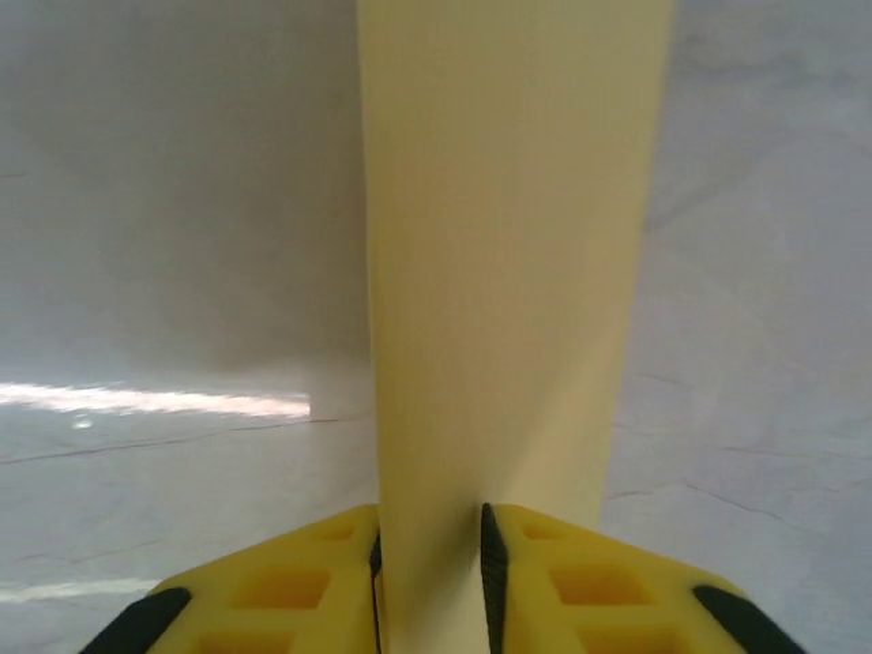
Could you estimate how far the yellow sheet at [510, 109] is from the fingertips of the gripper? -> about 82 millimeters
